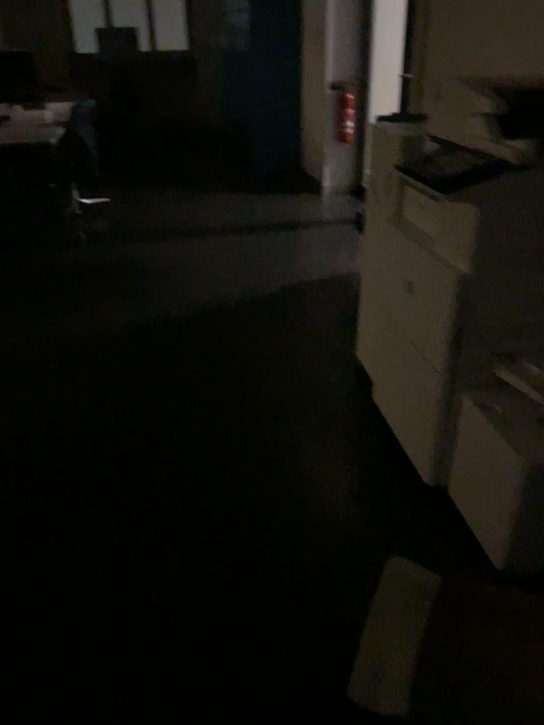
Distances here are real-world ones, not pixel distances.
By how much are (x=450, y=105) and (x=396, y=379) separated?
0.85 meters

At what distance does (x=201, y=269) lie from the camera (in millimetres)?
3906

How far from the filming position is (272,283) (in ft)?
11.9

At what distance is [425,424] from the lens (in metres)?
1.86

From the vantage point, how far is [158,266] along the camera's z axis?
157 inches

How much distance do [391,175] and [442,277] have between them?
0.52 meters

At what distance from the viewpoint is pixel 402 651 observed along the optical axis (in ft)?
3.80

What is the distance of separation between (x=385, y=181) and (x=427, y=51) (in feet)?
4.74

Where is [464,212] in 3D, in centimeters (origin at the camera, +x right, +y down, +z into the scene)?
(54, -40, 169)

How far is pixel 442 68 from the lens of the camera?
9.63 ft

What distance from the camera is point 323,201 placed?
4.83m

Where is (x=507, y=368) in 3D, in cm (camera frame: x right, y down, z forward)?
(66, 4, 170)

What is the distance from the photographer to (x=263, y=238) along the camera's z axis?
4395 mm

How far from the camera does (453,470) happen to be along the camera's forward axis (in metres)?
1.77

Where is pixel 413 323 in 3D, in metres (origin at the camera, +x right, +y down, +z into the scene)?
(0.43, -0.10, 1.83)
